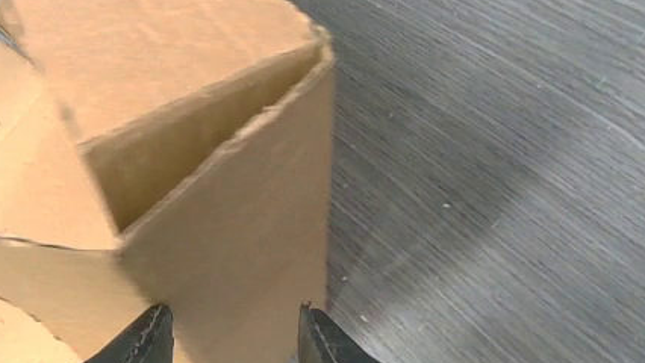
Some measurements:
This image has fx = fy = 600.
Prompt: what is distance of the paper box at 188,82 to the camera
(in cm) Answer in a sentence.
Response: The paper box at 188,82 appears at a camera distance of 12.2 cm.

Prompt: Where is the paper box at 188,82 left-right relative to the gripper fingers, and how far (cm)? Answer in a sentence.
Response: Seen from the wrist camera, the paper box at 188,82 is offset from the fingertips by 0.8 cm left.

